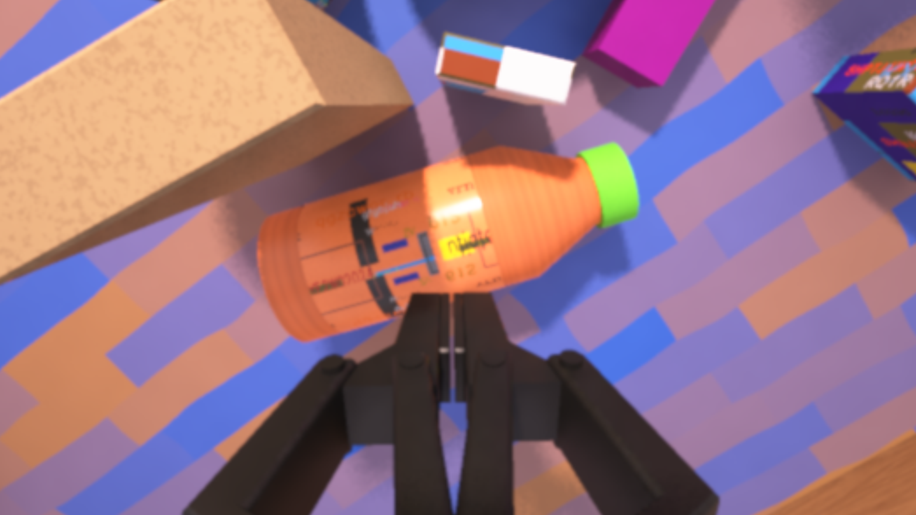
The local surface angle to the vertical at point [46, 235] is 90°.
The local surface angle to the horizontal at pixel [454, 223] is 20°.
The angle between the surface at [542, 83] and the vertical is 90°.
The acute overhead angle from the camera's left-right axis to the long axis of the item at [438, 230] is 17°.
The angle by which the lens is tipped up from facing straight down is 19°.
